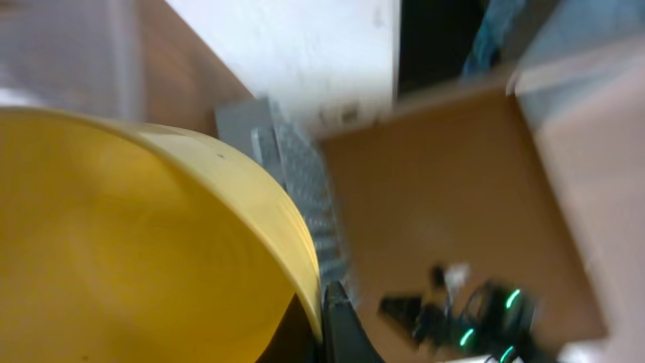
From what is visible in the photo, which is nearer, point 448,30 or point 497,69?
point 448,30

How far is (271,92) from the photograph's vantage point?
0.849m

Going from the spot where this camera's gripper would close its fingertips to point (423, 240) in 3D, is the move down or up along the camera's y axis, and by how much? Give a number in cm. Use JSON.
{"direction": "down", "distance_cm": 14.6}

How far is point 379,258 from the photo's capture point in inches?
40.62

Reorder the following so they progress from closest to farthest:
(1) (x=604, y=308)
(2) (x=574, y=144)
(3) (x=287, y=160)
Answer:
(3) (x=287, y=160) → (1) (x=604, y=308) → (2) (x=574, y=144)

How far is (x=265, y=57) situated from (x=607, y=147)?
1070 mm

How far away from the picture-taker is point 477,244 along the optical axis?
978 mm

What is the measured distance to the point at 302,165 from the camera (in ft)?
2.430

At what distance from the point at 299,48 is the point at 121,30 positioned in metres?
0.394

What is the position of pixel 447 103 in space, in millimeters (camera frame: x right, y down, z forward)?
(412, -261, 1078)

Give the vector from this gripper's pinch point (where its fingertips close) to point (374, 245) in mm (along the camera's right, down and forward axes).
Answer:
(164, 167, 947)

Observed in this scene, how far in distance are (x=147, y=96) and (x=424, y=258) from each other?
871mm

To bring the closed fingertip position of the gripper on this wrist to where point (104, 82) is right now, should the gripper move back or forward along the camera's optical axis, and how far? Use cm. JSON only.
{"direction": "forward", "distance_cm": 23.7}

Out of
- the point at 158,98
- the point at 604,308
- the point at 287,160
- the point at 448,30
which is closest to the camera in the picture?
the point at 158,98

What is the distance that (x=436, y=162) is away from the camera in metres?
1.051

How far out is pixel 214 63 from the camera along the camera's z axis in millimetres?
629

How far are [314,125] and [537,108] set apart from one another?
71.4cm

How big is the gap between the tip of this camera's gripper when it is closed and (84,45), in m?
0.366

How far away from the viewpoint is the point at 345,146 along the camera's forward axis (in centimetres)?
112.9

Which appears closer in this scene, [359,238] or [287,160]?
[287,160]

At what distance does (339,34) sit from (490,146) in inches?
24.57

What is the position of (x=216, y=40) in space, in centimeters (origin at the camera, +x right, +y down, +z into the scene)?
(-20.4, -27.0, 62.1)

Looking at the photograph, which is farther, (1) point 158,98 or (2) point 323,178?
(2) point 323,178

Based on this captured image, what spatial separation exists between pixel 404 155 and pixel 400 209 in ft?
0.582

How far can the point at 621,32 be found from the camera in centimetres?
94.3

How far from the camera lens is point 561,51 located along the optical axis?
3.270ft

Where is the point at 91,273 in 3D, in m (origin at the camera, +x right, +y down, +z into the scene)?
(-0.089, 0.035, 0.124)
